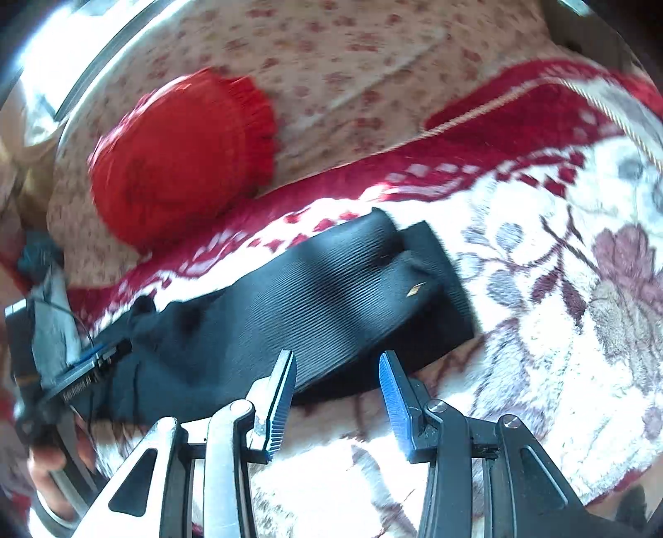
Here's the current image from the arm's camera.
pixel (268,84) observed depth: 337 mm
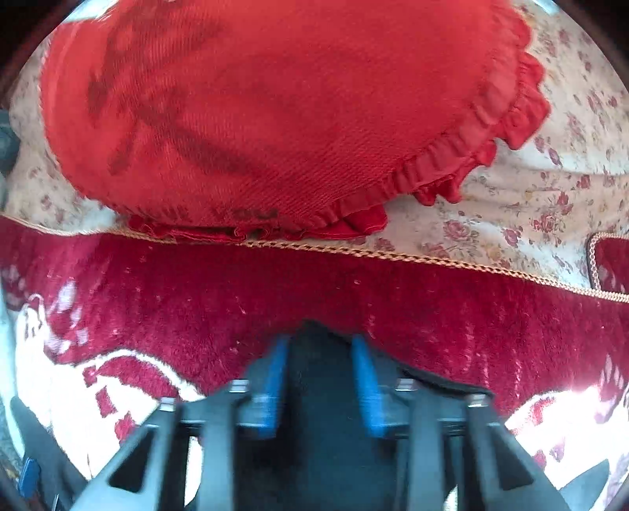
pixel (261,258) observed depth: 142 mm
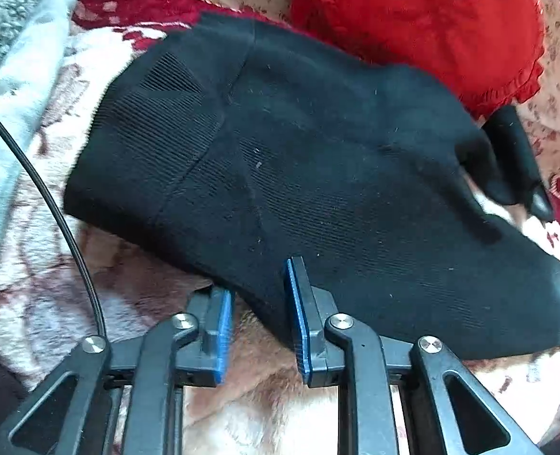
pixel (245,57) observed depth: 170 mm
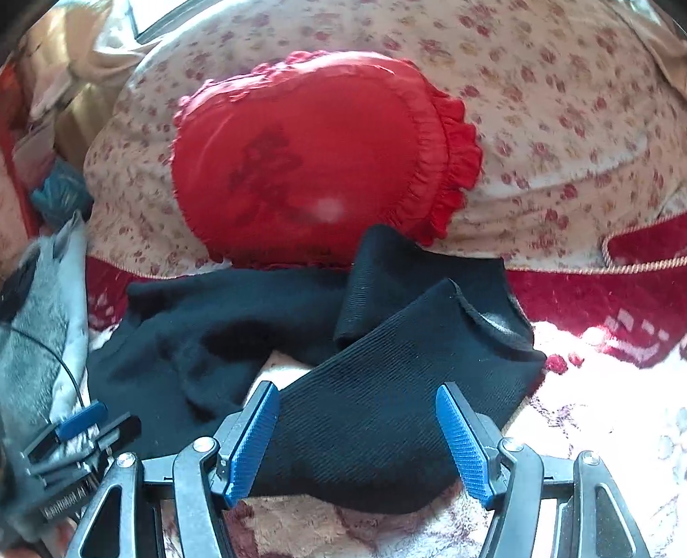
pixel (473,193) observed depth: 346 mm
